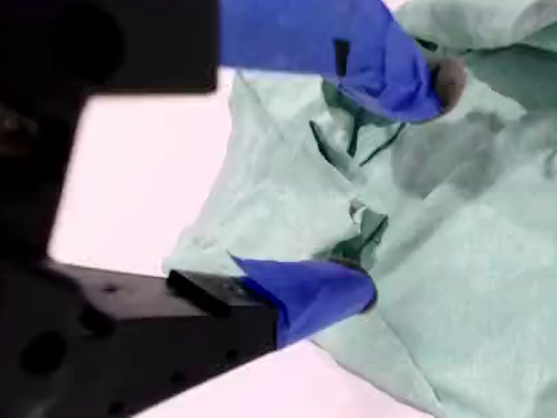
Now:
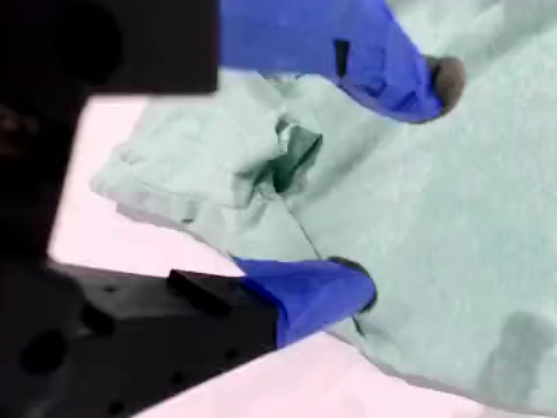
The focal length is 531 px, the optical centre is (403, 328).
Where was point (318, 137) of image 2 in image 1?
[384, 218]
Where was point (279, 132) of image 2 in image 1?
[351, 211]
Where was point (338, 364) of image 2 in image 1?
out of view
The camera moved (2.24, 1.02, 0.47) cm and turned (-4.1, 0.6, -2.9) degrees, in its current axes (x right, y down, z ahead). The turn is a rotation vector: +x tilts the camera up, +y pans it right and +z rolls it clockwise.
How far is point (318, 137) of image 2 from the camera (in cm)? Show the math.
Same point in image 1: (384, 218)
Lens distortion: small
With the camera's turn undone = (384, 218) rotated by (4.1, -0.6, 2.9) degrees = (385, 177)
Shift in x = 385 - 318 = 67 px
Pixels from centre = 385 - 403 = -18 px
Depth = (focal length * move right - pixels from centre * move ahead) / shift = (531 * 2.24 - (-18) * 0.47) / 67 = (1189.44 - (-8.46)) / 67 = 1197.9 / 67 = 17.9 cm
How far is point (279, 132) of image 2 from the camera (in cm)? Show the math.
Same point in image 1: (351, 211)
Lens distortion: small
With the camera's turn undone = (351, 211) rotated by (4.1, -0.6, 2.9) degrees = (351, 168)
Shift in x = 351 - 279 = 72 px
Pixels from centre = 351 - 403 = -52 px
Depth = (focal length * move right - pixels from centre * move ahead) / shift = (531 * 2.24 - (-52) * 0.47) / 72 = (1189.44 - (-24.44)) / 72 = 1213.88 / 72 = 16.9 cm
